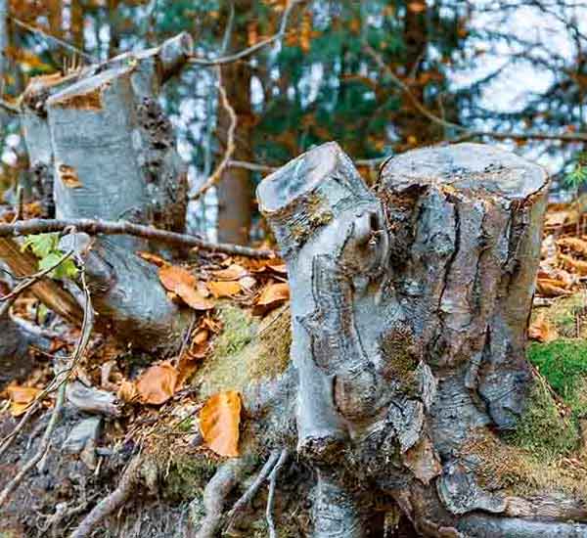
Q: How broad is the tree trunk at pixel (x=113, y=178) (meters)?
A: 0.16 m.
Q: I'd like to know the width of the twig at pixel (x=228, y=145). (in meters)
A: 0.01 m.
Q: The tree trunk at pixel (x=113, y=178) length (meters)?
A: 0.33 m.
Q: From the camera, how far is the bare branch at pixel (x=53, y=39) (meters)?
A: 1.90 m.
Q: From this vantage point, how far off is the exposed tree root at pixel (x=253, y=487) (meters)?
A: 1.08 m.
